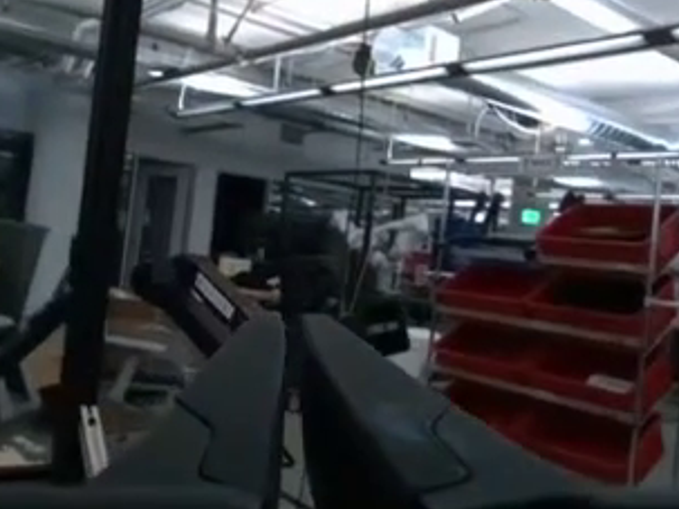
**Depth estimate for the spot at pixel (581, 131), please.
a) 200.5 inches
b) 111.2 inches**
a

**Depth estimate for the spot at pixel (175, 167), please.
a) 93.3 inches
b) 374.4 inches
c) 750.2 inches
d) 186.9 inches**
d

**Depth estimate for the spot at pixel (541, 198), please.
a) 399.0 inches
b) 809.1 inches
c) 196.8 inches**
c

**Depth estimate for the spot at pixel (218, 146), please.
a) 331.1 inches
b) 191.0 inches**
b

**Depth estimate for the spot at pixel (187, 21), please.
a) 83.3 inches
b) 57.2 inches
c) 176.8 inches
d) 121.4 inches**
c

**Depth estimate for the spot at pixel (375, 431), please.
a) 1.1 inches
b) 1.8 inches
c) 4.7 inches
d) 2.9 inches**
d

